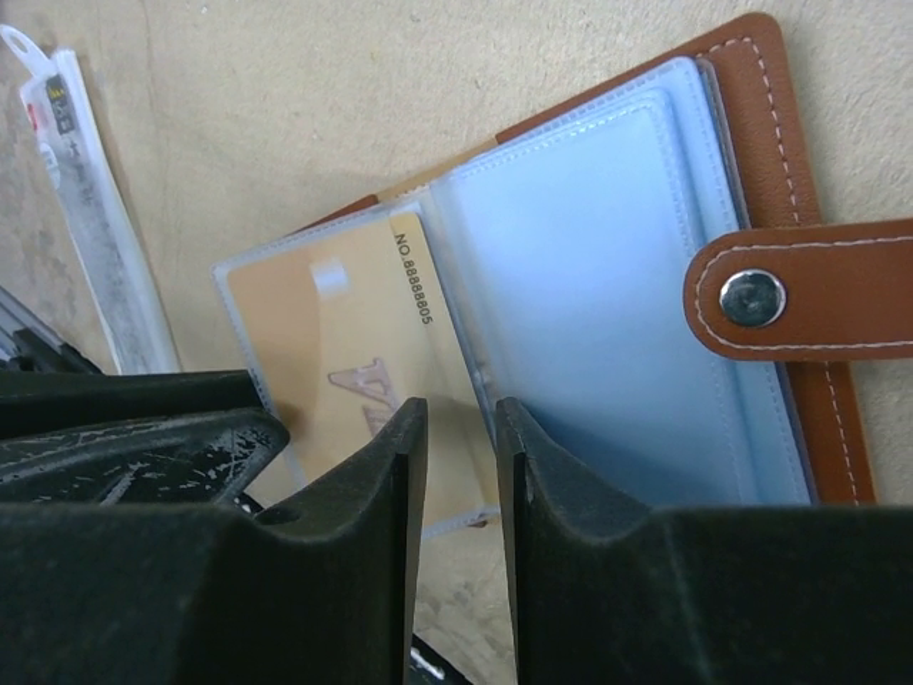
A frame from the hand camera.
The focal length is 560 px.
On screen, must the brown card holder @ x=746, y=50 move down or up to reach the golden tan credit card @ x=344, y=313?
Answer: down
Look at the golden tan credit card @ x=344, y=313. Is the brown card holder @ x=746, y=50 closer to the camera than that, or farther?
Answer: closer
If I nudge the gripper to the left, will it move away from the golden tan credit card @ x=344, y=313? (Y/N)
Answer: N
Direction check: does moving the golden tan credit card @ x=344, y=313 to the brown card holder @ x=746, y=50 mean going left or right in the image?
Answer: right
